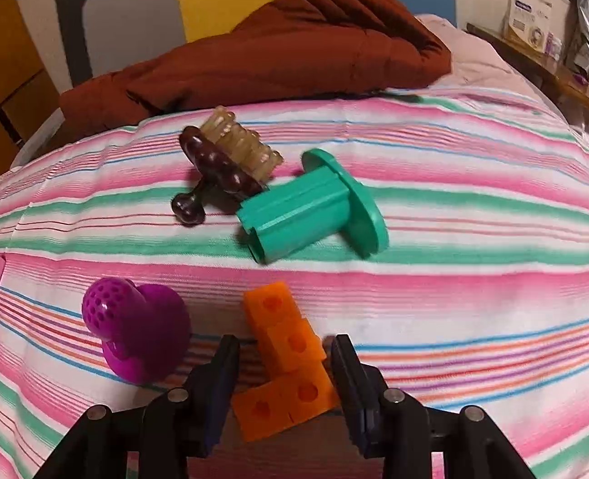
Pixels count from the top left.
Q1. Estimate the real-world distance between the dark brush located at (222, 163) and the teal spool located at (313, 209). (Unit: inches) Number only.
A1. 2.0

Q2. what depth is the purple perforated cup located at (132, 327) at
(Unit: inches) Number only.
A2. 3.9

Q3. Estimate how far from the lens the teal spool located at (313, 209) is. (Unit: inches) Number only.
A3. 5.1

Q4. How much more remote from the camera is the spot at (348, 325) than the spot at (368, 407)? (Unit: inches) Number only.
A4. 2.3

Q5. How far are the spot at (201, 441) and the spot at (433, 226) from each other? (Unit: inches) Number only.
A5. 6.3

Q6. Find the real distance, not the image one, between the purple perforated cup located at (132, 327) and the orange L-shaped block located at (287, 364). (Unit: inches) Number only.
A6. 2.6

Q7. I want to know how far the dark brush located at (222, 163) is from the camera. (Unit: inches) Number only.
A7. 5.1

Q8. what is the distance from camera to the spot at (446, 153) minus the distance to the spot at (201, 441)
(Unit: inches) Number only.
A8. 5.5

